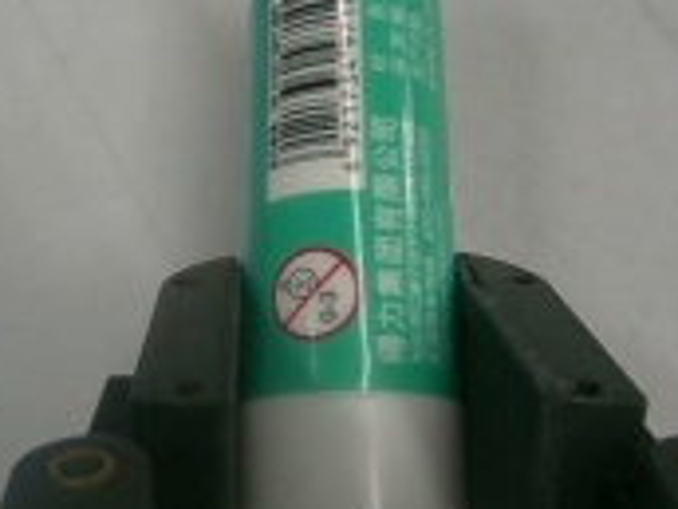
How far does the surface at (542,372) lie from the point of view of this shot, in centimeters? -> 7.2
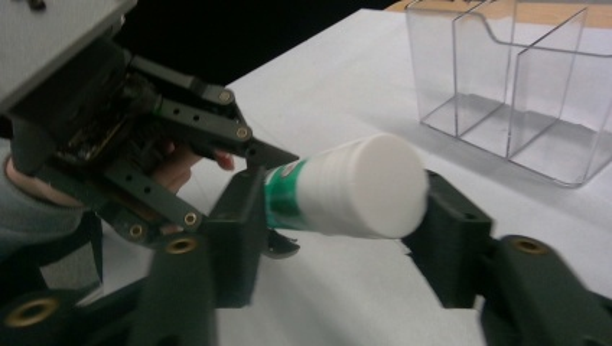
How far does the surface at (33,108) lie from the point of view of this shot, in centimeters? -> 11.8
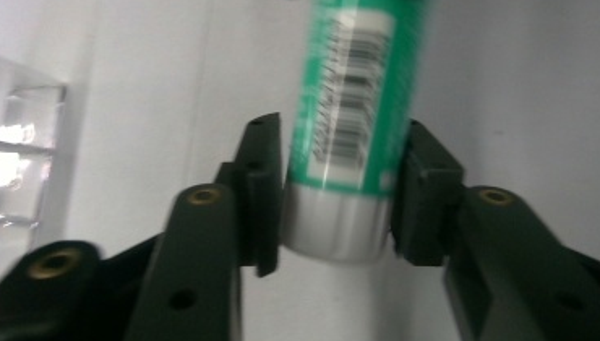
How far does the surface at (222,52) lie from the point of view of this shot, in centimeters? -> 16.9
